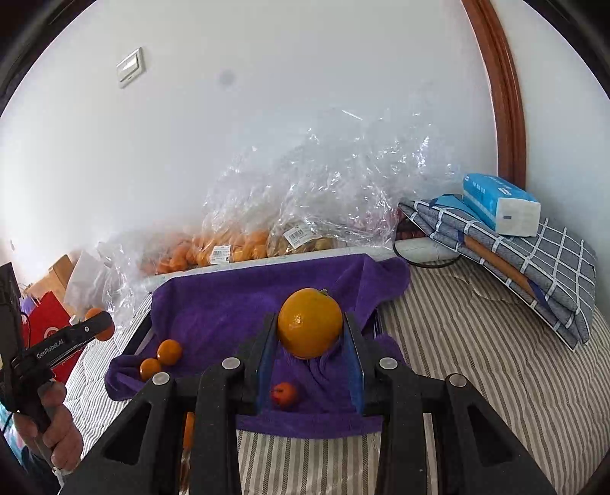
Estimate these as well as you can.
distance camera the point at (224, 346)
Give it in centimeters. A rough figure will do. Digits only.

26

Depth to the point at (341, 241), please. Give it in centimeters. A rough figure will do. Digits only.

34

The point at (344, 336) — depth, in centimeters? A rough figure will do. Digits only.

11

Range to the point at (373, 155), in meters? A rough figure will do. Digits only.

0.27

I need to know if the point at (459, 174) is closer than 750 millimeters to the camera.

yes

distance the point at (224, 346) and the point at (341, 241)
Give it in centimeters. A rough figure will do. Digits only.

22

